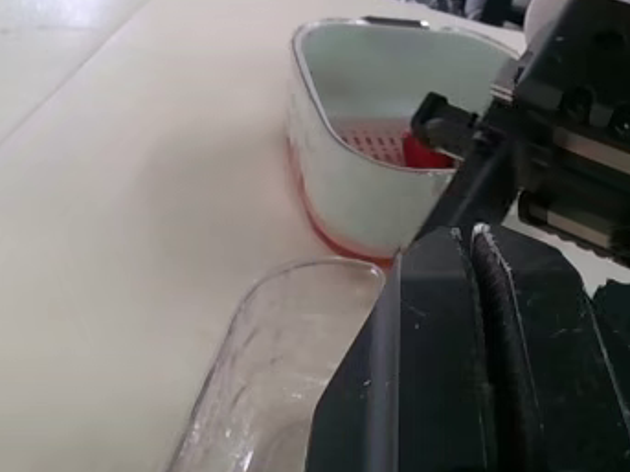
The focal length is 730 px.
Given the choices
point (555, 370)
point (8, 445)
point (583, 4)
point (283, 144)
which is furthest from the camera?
point (283, 144)

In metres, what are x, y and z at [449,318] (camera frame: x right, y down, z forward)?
(0.013, 0.008, 0.068)

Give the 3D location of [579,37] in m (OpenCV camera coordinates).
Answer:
(0.049, -0.037, 0.127)

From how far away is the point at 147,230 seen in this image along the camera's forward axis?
1.237 feet

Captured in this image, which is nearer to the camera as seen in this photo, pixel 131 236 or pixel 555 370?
pixel 555 370

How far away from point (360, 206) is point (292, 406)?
103 millimetres

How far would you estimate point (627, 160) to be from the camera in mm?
126

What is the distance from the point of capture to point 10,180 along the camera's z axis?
391mm

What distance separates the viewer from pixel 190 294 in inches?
13.69

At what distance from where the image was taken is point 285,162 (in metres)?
0.433

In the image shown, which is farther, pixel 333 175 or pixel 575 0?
pixel 333 175

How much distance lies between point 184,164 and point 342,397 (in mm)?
366

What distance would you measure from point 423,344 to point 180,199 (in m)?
0.343

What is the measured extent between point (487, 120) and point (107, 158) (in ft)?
1.025

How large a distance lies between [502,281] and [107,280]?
30.1 centimetres

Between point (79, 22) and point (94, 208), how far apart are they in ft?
0.646

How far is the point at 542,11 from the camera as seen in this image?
0.148 meters

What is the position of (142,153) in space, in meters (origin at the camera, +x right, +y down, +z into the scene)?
(-0.097, -0.047, 0.422)

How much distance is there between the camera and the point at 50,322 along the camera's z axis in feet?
1.075

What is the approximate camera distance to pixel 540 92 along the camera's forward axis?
12.8 cm

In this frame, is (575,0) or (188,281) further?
(188,281)

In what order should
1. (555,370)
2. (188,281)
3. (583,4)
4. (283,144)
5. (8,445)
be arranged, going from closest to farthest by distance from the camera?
(555,370) → (583,4) → (8,445) → (188,281) → (283,144)

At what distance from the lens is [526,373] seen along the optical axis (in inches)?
2.40
